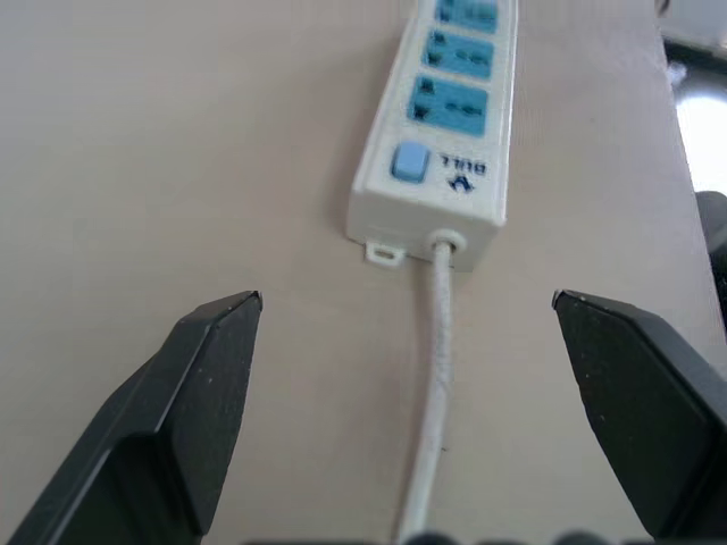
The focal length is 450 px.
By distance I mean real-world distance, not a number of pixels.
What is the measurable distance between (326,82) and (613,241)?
170mm

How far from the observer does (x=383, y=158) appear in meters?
0.17

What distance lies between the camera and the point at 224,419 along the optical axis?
0.261ft

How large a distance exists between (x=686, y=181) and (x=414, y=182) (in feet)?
0.57

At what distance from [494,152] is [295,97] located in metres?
0.11

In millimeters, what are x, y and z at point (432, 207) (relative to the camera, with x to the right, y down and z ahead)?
(25, -24, 166)

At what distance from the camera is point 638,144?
25.1 cm

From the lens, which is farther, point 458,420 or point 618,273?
point 618,273

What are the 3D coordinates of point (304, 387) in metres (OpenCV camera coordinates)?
(-0.021, 0.042, 0.163)

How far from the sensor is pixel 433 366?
172 millimetres

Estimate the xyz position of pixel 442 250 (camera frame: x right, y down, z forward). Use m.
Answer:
(0.032, -0.009, 0.179)

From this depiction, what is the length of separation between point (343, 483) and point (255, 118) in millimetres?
174

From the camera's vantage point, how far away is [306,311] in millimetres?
178

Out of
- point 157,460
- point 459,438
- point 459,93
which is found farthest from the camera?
point 459,93

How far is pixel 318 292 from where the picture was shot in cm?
18.3

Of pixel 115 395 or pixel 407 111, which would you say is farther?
pixel 407 111

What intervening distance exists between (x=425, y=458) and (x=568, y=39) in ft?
0.94

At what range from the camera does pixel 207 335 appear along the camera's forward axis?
0.244ft

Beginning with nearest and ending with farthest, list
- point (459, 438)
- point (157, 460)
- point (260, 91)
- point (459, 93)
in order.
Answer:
1. point (157, 460)
2. point (459, 438)
3. point (459, 93)
4. point (260, 91)

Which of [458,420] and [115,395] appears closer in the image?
[115,395]

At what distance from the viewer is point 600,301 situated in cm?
8.8

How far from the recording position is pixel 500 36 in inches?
8.82

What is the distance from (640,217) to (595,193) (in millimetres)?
24
